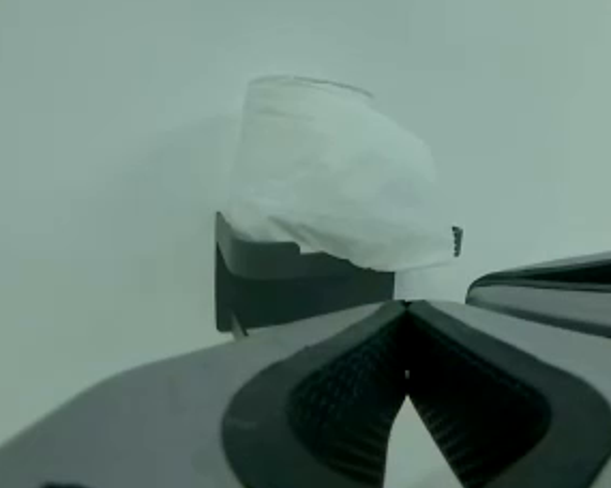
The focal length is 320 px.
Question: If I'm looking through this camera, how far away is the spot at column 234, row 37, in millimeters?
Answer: Roughly 231 millimeters from the viewpoint.

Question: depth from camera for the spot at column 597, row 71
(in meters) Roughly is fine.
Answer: About 0.46 meters.

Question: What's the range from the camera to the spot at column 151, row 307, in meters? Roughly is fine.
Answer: That's 0.26 meters.

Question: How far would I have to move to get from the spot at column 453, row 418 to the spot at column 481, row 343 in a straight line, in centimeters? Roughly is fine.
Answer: 3 centimeters

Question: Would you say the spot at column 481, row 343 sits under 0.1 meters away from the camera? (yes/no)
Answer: yes

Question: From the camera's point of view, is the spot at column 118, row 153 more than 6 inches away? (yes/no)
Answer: yes

